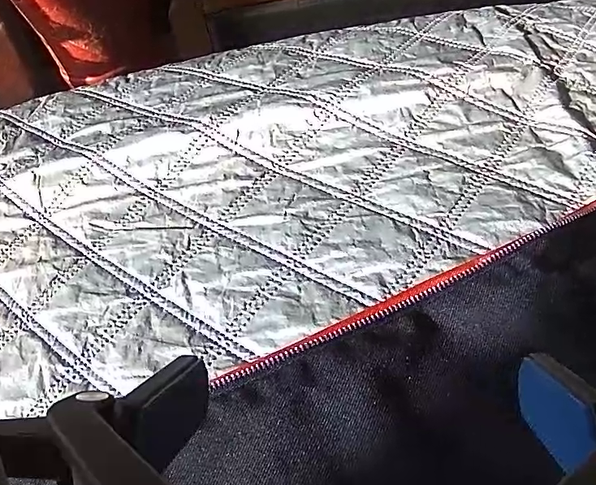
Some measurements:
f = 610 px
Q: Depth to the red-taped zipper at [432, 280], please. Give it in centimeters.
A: Approx. 25.8 centimeters.
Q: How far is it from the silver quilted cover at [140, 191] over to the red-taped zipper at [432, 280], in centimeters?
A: Approx. 17.9 centimeters.
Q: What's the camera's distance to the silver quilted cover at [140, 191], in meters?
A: Approx. 0.345 meters.
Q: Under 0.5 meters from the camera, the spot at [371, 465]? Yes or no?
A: Yes.
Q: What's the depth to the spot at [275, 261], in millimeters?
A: Approx. 295 millimeters.
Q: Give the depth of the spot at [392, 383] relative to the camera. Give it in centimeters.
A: Approx. 22.6 centimeters.
